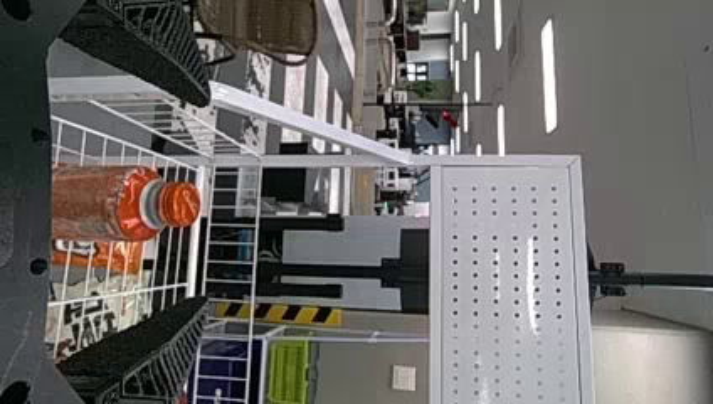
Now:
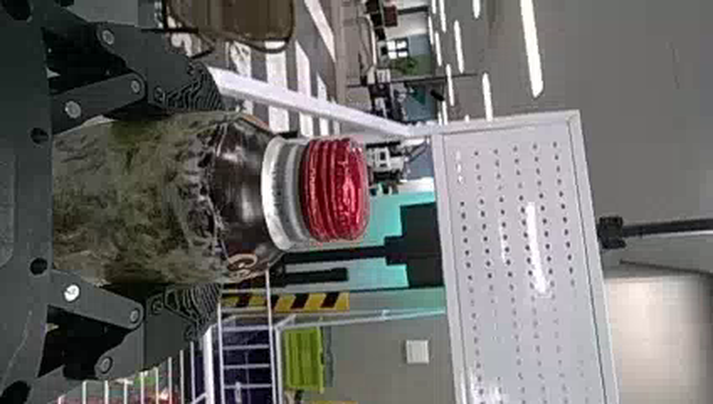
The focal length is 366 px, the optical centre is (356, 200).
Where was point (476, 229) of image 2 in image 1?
[467, 264]
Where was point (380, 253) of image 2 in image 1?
[376, 274]
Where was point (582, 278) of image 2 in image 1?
[570, 326]
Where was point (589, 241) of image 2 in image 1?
[580, 289]
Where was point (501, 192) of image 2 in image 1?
[496, 230]
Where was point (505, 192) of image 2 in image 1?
[499, 230]
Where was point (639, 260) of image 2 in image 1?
[640, 309]
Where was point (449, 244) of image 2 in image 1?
[438, 277]
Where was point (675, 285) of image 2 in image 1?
[675, 340]
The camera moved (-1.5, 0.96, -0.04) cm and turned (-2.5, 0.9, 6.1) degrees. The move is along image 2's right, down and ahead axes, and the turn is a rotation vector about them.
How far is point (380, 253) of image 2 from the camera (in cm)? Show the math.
Match in image 1: (376, 274)
Lens distortion: small
With the camera's turn undone = (376, 274) rotated by (2.5, -0.9, -6.1) degrees = (377, 255)
Parallax in x = 377 - 380 = -3 px, too small to triangulate
Estimated depth ≈ 136.5 cm
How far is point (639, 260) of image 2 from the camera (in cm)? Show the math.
Match in image 1: (640, 309)
Lens distortion: small
With the camera's turn undone = (640, 309) rotated by (2.5, -0.9, -6.1) degrees = (637, 261)
Parallax in x = 637 - 639 = -2 px, too small to triangulate
Estimated depth ≈ 223.0 cm
